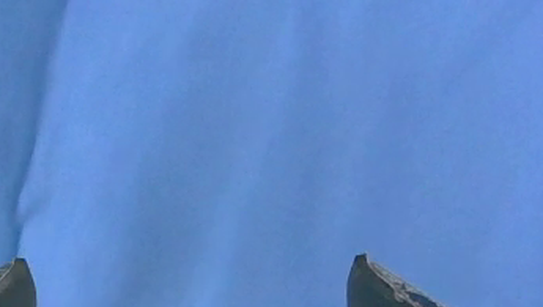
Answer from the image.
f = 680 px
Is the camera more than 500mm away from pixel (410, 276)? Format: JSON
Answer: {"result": false}
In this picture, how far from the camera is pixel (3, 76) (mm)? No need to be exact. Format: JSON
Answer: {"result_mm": 209}
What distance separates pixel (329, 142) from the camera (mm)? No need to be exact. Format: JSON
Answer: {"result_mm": 256}
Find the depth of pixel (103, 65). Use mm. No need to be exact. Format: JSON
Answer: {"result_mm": 224}
